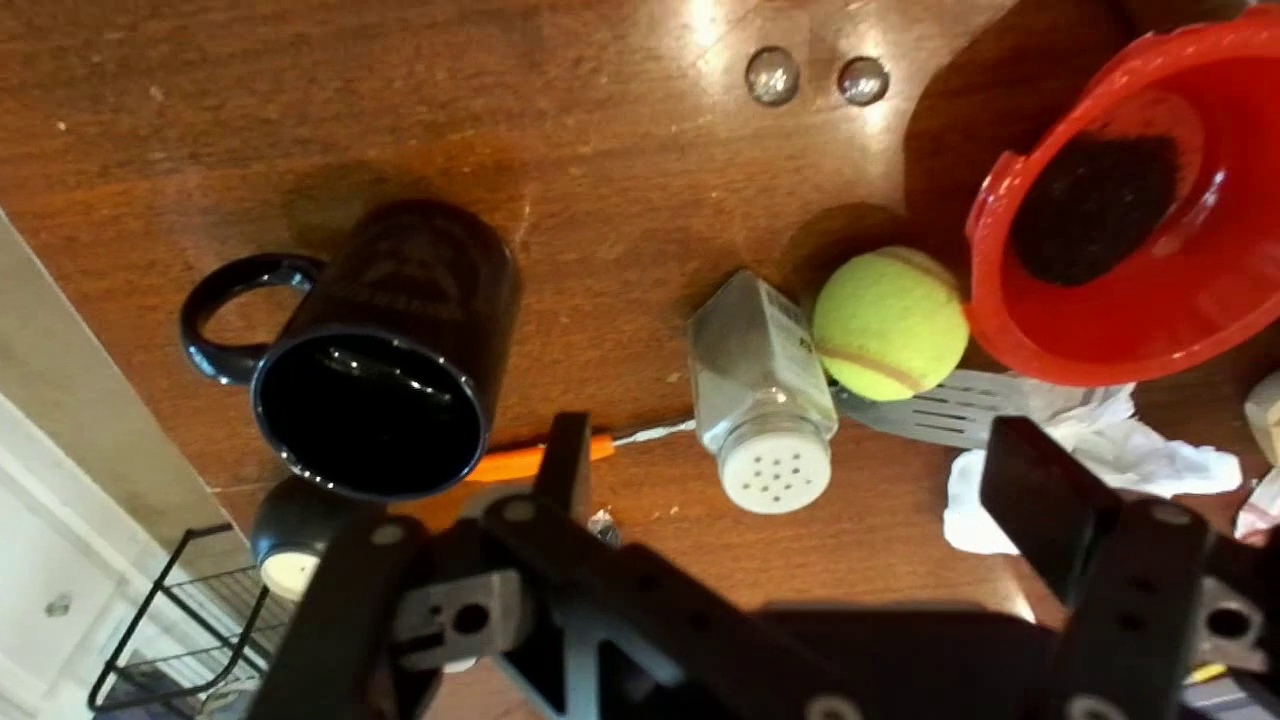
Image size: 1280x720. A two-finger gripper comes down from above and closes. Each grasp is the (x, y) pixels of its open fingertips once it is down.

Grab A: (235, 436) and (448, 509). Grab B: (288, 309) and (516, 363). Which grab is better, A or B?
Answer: B

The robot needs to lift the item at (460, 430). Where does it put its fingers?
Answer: [[290, 290], [511, 377]]

